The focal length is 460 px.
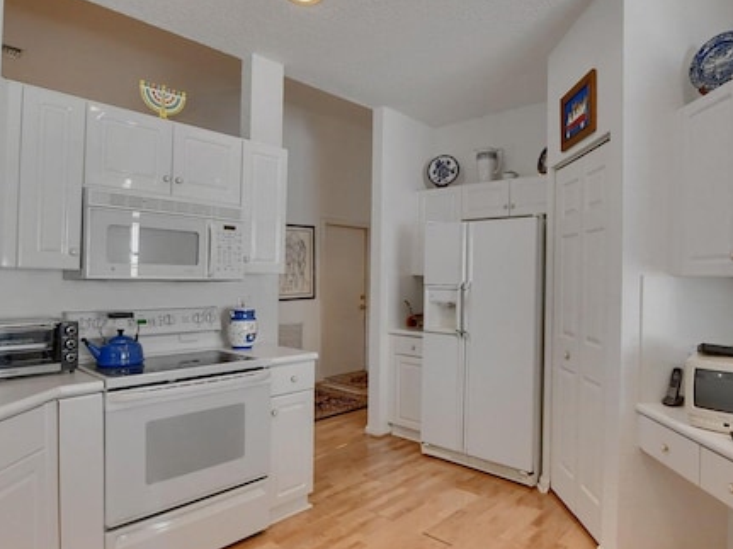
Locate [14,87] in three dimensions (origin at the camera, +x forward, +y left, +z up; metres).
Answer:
(2.24, 1.50, 0.81)

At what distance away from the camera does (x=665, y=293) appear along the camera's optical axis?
6.46 ft

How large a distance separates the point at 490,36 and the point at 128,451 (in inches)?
113

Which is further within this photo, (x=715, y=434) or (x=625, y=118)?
(x=625, y=118)

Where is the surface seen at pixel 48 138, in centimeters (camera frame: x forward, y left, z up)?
(232, 142, 62)

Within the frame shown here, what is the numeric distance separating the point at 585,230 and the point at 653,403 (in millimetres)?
947

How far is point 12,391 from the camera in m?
1.98

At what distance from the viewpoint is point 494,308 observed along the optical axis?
3172 mm

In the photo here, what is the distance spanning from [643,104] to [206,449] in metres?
2.63

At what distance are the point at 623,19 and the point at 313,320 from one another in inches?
173

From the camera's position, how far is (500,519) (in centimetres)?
259

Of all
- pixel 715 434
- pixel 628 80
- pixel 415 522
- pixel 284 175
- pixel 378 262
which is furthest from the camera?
pixel 378 262

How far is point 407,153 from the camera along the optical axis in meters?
4.21

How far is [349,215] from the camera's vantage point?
5.89 metres

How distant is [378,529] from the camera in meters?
2.55

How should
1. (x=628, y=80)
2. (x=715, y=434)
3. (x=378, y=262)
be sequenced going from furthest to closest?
(x=378, y=262), (x=628, y=80), (x=715, y=434)

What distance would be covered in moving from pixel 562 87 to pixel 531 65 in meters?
0.47

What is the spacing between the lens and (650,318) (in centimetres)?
196

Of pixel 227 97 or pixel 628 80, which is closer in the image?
pixel 628 80

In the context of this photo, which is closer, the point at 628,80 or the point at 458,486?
the point at 628,80

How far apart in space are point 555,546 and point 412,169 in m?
3.15

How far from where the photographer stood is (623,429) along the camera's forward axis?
2.00m

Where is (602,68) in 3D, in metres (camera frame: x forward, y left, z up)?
(2.16, -1.18, 1.03)
